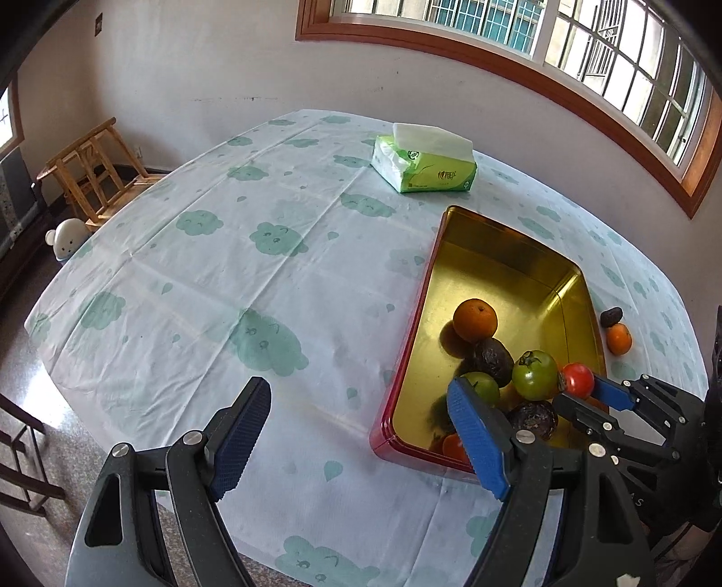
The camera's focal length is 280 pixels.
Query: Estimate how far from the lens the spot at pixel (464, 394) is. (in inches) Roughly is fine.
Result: 4 in.
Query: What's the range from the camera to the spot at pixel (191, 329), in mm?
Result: 195 mm.
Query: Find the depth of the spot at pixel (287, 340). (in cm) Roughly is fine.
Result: 20 cm.
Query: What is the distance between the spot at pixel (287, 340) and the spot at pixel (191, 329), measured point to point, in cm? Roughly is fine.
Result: 8 cm.
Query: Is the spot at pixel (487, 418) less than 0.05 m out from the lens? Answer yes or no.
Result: No.
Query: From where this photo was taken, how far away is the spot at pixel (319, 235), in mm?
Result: 277 mm.
